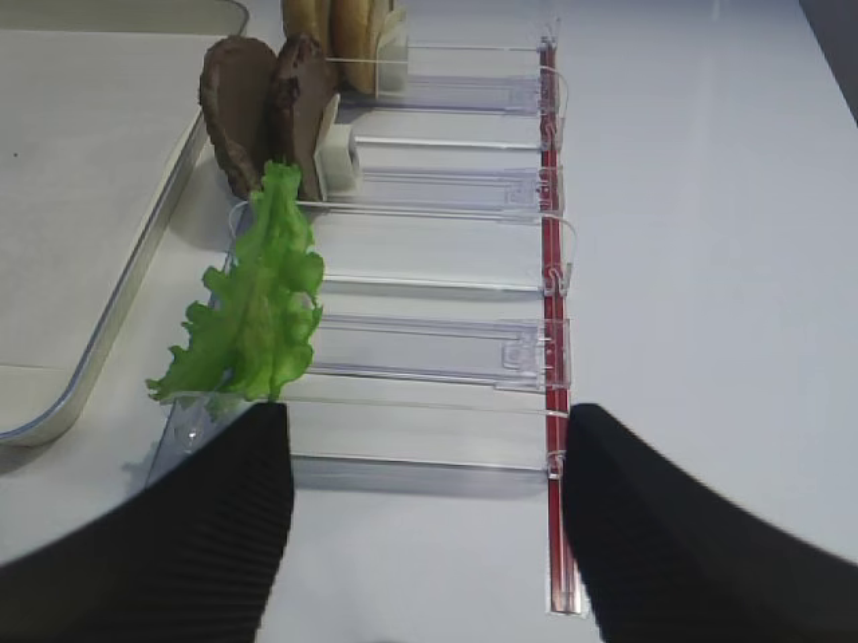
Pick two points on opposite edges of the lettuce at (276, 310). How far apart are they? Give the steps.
True span ≈ 4.7 cm
Edges: (206, 273), (315, 330)
Span in the image = √((315 − 206)² + (330 − 273)²) = 123 px
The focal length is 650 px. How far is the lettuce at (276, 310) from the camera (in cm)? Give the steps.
Distance = focal length × true span / span in the image = 650 × 4.7 / 123 = 24.8 cm
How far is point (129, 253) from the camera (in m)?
0.341
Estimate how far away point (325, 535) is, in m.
0.266
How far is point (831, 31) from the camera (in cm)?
55.5
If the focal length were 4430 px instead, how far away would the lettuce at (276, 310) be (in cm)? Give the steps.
Distance = focal length × true span / span in the image = 4430 × 4.7 / 123 = 169.3 cm
